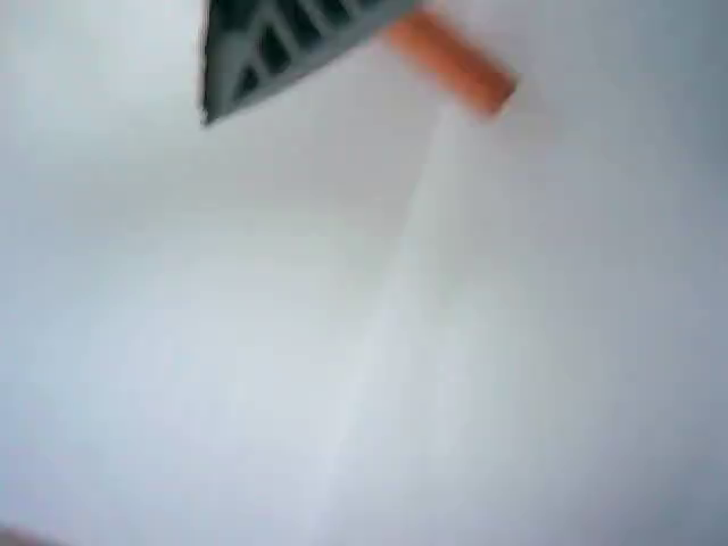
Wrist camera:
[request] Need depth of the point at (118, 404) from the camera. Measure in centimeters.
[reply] Approximately 18.8 cm.
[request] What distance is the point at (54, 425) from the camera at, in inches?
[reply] Approximately 7.1 in.
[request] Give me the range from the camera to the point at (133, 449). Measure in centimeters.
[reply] Approximately 18.5 cm.
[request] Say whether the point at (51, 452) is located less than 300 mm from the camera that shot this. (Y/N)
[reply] Y.
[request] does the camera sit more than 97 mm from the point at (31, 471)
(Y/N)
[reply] Y.
